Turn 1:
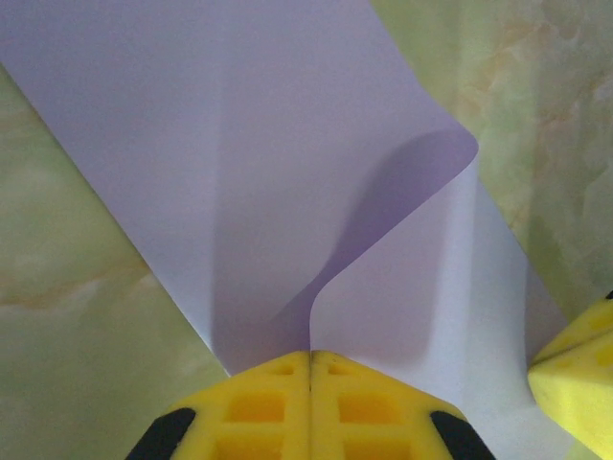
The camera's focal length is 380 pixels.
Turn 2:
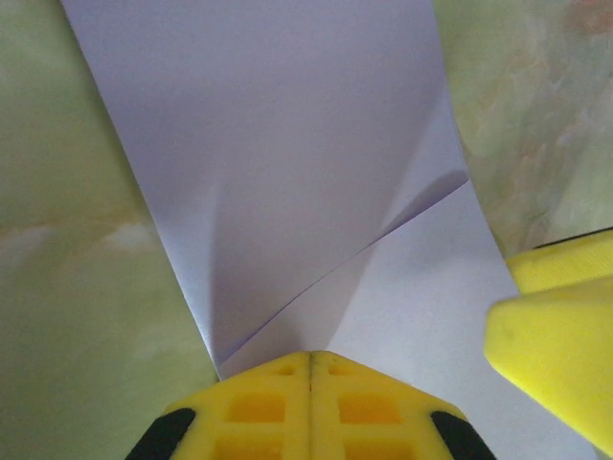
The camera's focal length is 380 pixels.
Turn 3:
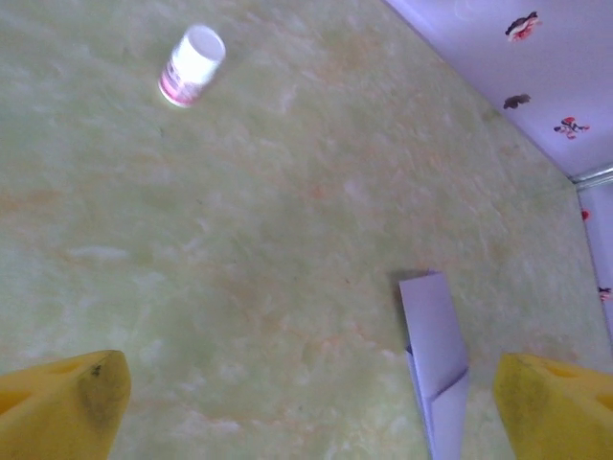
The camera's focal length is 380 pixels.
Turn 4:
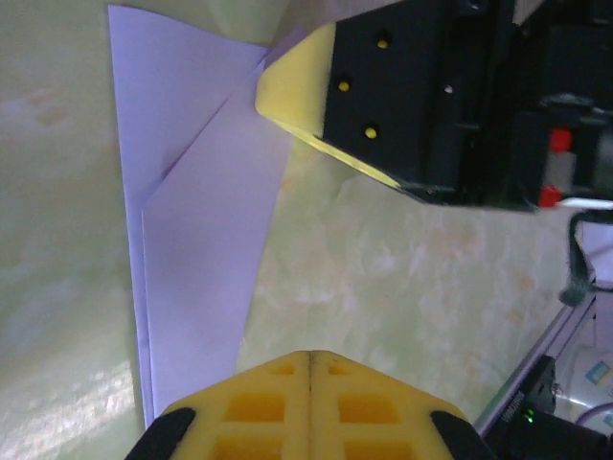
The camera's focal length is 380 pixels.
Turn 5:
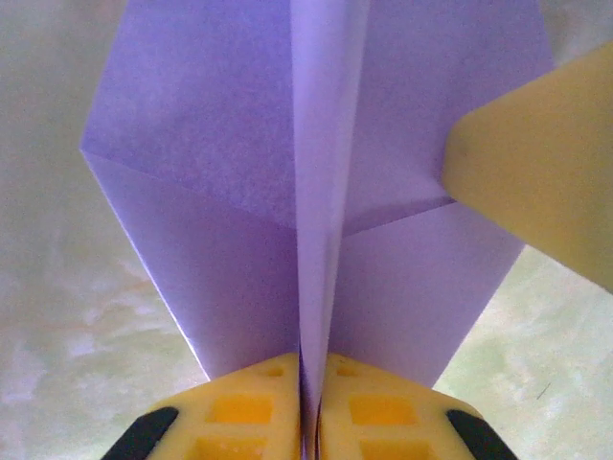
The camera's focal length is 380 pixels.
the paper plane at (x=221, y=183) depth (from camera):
8 cm
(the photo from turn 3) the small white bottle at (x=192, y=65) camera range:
23 cm
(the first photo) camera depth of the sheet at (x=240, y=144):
10 cm
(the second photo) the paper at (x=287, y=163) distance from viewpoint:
9 cm
